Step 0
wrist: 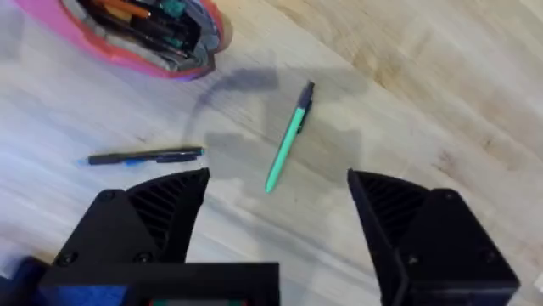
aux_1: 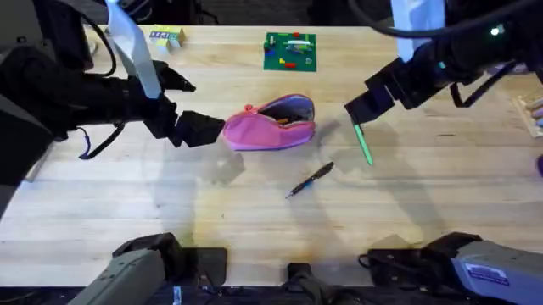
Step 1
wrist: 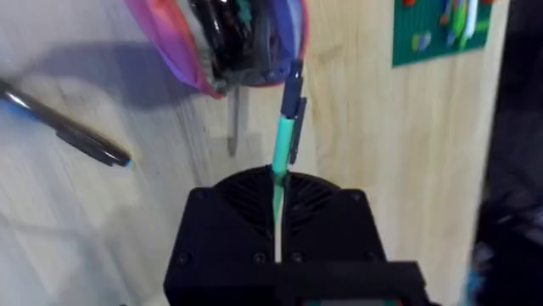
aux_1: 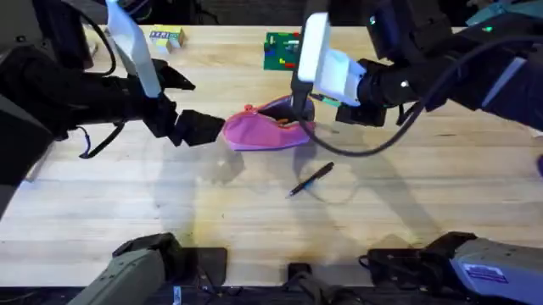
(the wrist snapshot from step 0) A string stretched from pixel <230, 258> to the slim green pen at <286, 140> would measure 6.9 in.
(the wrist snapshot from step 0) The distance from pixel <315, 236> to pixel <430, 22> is 12.1 in.
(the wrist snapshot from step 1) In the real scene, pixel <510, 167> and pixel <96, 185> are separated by 107.0 in, point to point.
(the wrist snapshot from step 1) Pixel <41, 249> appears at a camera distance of 10.4 in.
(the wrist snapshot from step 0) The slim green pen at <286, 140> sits 14.9 in from the camera.
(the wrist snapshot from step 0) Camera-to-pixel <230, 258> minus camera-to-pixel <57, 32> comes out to 4.4 in.
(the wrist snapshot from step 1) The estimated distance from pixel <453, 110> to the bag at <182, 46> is 15.5 in.
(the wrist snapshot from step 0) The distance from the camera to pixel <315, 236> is 16.6 in.
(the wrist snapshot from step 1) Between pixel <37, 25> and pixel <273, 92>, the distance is 7.5 in.
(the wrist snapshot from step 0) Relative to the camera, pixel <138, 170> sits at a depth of 14.7 in.
